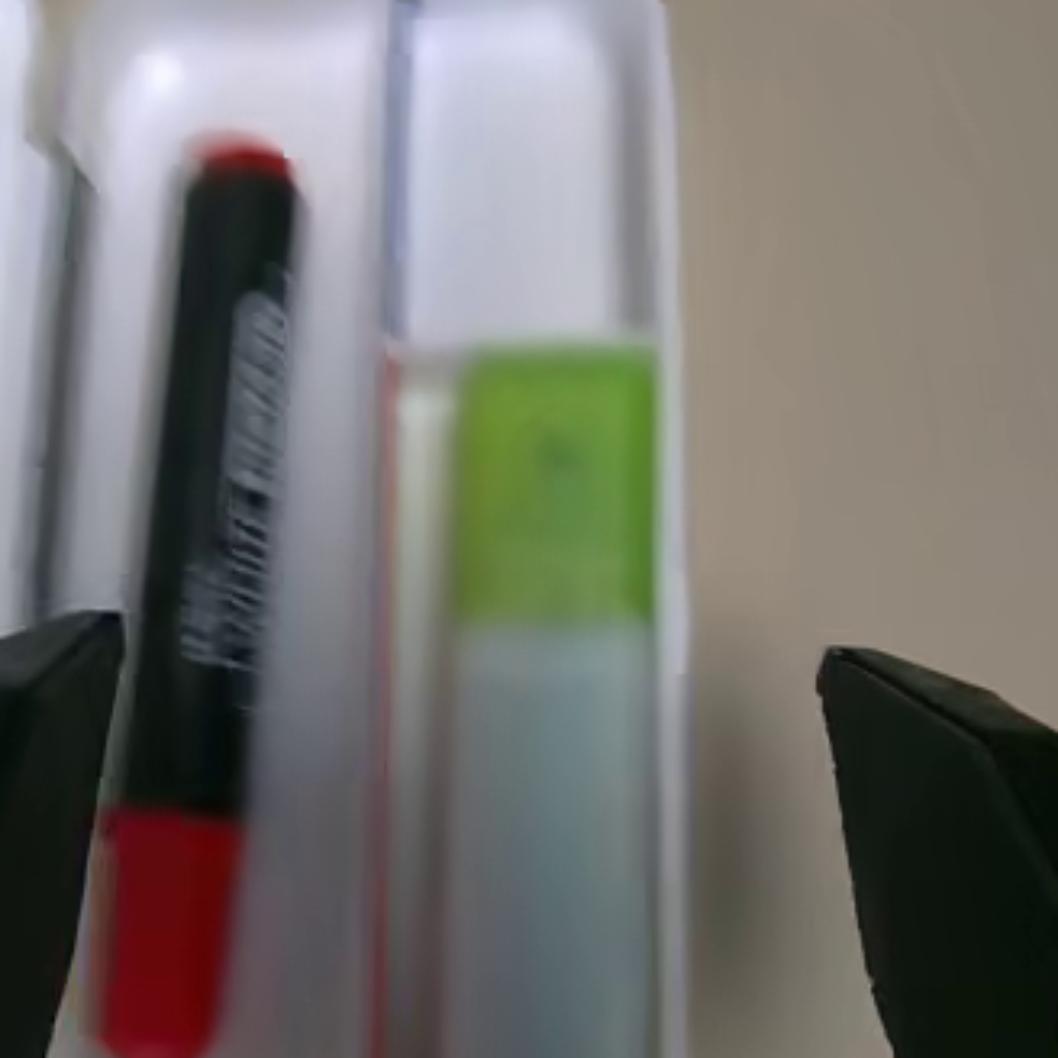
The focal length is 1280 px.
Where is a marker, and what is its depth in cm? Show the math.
Location: (175, 830)
Endpoints: (142, 601), (267, 615)
Apparent size = √((267 - 142)² + (615 - 601)²) = 126 px
Actual size ≈ 1.6 cm
Distance from the camera = focal length · actual size / apparent size = 1280 · 1.6 / 126 = 16.3 cm
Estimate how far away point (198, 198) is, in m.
0.178
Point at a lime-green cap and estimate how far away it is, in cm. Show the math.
Location: (556, 420)
Endpoints: (554, 346), (554, 624)
Apparent size = 624 - 346 = 278 px
Actual size ≈ 3.8 cm
Distance from the camera = focal length · actual size / apparent size = 1280 · 3.8 / 278 = 17.5 cm
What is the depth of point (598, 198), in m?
0.180
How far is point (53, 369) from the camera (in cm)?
18.1
